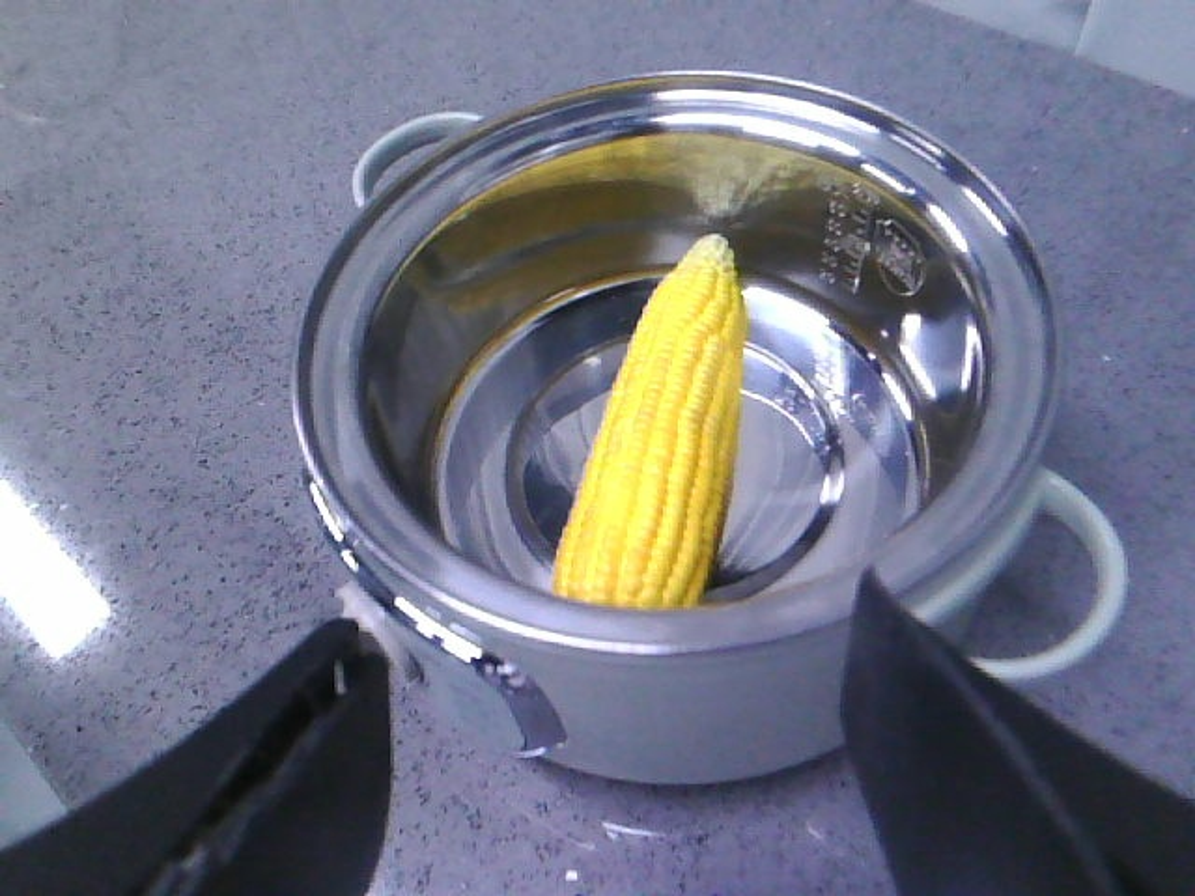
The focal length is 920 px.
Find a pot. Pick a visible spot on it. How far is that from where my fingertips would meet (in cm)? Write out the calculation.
Where the fingertips would meet: pixel (615, 678), depth ≈ 11.7 cm
Pot: pixel (482, 290), depth ≈ 36.8 cm
Forward = object depth − fingertip depth = 36.8 − 11.7 = 25.1 cm
Right of the fingertips ≈ -4.7 cm
Down from the fingertips ≈ -8.6 cm
Total distance = √(forward² + right² + down²) = √(25.1² + (-4.7)² + (-8.6)²) = 26.9 cm
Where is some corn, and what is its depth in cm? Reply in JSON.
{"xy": [641, 536], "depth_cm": 28.8}
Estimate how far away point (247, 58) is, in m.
0.645
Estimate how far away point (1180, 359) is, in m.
0.425
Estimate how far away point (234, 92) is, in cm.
62.5
